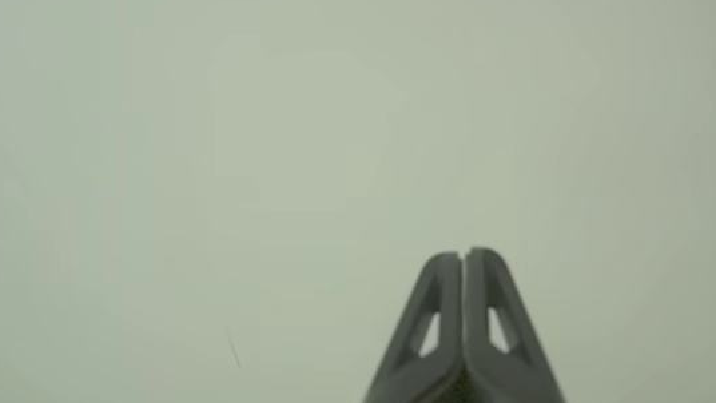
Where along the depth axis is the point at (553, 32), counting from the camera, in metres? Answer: Roughly 0.666 m from the viewpoint.
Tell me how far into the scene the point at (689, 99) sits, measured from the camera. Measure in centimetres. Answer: Maybe 67.1 cm.
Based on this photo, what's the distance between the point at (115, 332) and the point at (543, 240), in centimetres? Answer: They're about 56.5 cm apart.
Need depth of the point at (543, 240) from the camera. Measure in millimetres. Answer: Its depth is about 765 mm.
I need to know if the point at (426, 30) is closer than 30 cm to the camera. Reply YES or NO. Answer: NO
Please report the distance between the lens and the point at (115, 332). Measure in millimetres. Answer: It's 891 mm away.
